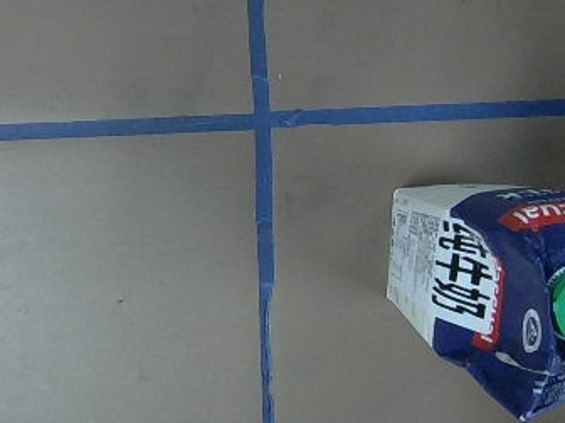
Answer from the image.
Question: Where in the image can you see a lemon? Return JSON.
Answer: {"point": null}

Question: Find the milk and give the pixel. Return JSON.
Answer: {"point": [515, 294]}

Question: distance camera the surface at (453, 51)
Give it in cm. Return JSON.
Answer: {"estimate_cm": 48.2}

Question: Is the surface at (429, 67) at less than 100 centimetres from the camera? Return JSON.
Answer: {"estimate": true}

